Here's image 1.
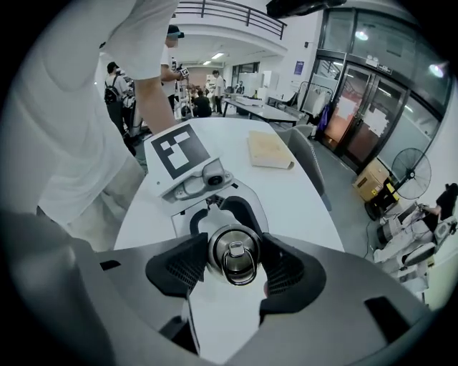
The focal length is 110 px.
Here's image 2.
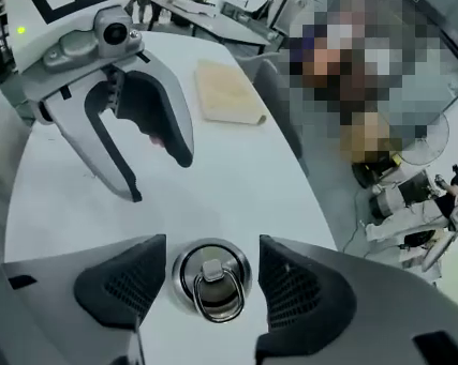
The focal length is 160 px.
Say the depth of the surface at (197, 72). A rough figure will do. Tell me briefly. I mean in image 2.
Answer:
0.4 m.
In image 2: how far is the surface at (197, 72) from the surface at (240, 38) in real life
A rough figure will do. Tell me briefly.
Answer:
The distance is about 1.0 m.
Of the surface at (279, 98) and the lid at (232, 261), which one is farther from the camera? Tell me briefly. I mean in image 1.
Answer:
The surface at (279, 98), it's more distant.
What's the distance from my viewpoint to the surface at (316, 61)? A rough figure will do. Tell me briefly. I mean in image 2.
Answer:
The camera is 2.5 m from the surface at (316, 61).
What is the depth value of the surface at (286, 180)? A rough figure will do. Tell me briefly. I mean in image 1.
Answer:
Approximately 0.4 m.
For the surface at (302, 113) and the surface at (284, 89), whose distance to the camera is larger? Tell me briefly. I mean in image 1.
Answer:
My answer is the surface at (284, 89).
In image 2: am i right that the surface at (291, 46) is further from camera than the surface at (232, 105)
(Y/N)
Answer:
Y
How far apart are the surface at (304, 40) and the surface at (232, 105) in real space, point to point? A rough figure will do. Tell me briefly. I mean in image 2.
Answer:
Close to 3.7 m.
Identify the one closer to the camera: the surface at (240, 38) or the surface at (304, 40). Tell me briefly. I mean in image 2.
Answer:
The closer one is the surface at (240, 38).
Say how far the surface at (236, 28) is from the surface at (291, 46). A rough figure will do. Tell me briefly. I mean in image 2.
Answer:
Just about 2.5 m.
